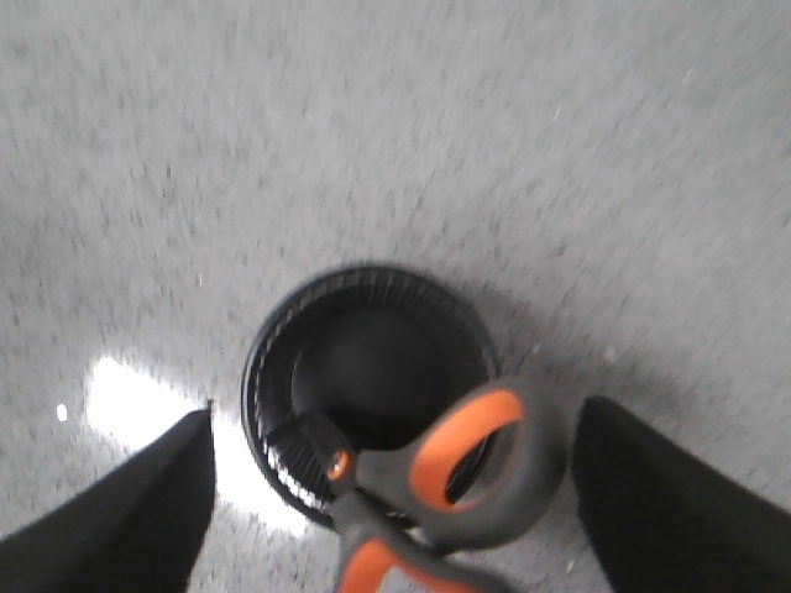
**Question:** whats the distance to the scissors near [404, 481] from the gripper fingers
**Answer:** 26 mm

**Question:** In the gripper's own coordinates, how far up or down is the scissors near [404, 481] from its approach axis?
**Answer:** down by 20 mm

